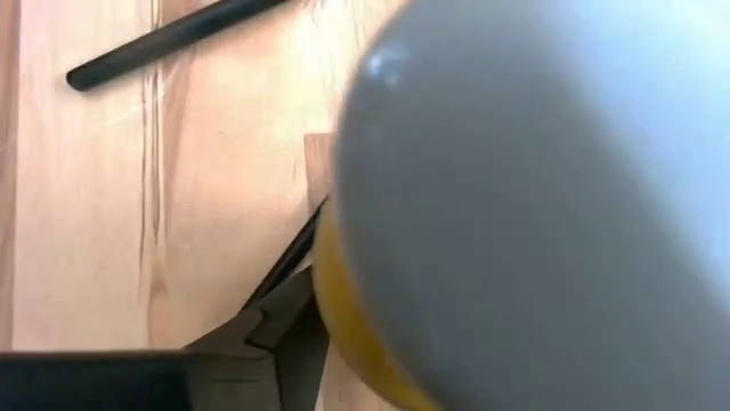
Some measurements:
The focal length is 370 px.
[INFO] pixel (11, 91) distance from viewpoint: 12.3cm
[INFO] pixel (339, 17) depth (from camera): 13.0cm
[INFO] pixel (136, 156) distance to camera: 12.1cm
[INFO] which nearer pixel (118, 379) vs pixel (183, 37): pixel (118, 379)
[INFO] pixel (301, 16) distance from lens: 13.0cm
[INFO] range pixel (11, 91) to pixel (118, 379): 14.3cm
